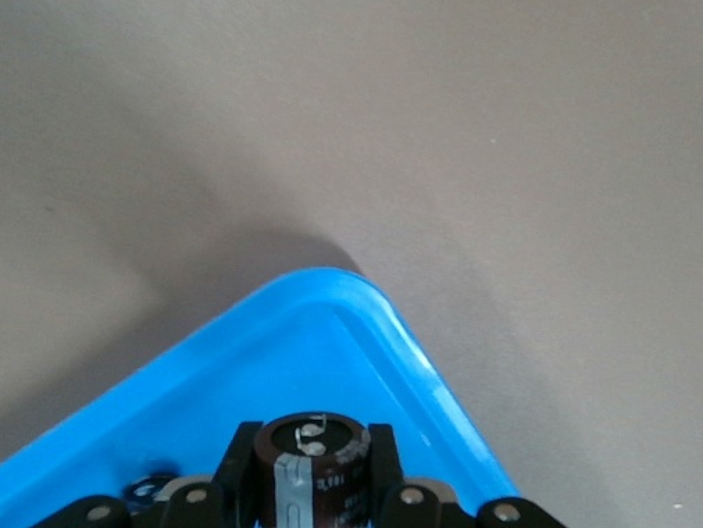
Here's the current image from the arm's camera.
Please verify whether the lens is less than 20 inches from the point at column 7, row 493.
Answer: Yes
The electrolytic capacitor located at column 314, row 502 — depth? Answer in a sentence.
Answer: The camera sees the electrolytic capacitor located at column 314, row 502 at a depth of 5.0 inches.
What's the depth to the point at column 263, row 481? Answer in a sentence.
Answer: Looking through the camera, the point at column 263, row 481 is about 5.2 inches away.
